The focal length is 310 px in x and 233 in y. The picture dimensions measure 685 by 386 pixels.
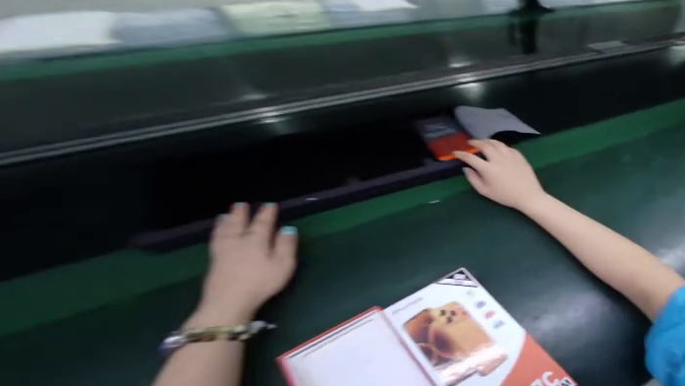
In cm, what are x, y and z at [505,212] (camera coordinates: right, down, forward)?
(19.0, 3.2, 40.2)

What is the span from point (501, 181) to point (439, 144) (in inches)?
7.25

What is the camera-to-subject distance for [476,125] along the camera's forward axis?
0.553m

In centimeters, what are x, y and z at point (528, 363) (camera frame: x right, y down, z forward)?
(13.4, 20.1, 23.3)

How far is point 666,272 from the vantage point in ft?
0.686

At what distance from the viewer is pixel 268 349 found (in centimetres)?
43.1

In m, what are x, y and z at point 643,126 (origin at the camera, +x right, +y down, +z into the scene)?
(0.501, -0.187, 0.421)

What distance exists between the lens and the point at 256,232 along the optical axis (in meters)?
0.504

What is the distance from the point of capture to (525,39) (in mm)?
1025

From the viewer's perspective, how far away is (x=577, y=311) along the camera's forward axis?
0.271m

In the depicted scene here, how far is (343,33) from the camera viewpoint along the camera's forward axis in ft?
3.894

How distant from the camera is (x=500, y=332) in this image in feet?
0.859

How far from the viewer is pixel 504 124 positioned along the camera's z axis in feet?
1.770

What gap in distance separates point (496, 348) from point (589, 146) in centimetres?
44.0
